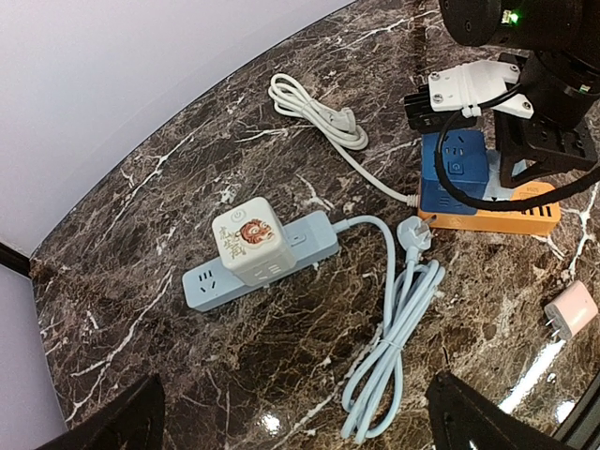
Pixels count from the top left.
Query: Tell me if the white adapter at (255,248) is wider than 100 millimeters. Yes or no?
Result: No.
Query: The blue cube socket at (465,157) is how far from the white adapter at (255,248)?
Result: Looks like 196 millimeters.
